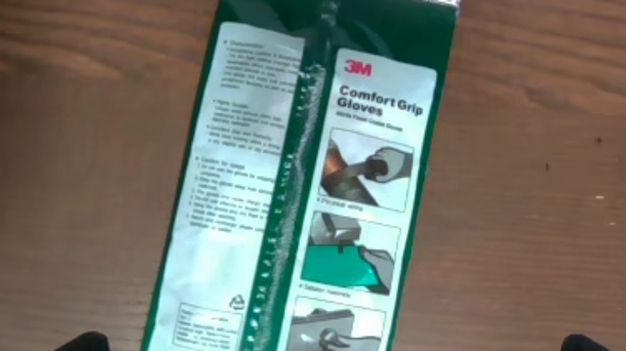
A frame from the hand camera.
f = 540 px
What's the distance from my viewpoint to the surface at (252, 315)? 12.0in.
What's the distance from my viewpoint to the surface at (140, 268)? 12.3in.
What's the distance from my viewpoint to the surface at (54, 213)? 12.3in.
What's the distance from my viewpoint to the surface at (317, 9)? 12.7in.
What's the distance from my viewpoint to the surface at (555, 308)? 12.7in.
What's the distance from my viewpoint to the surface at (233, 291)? 12.1in.
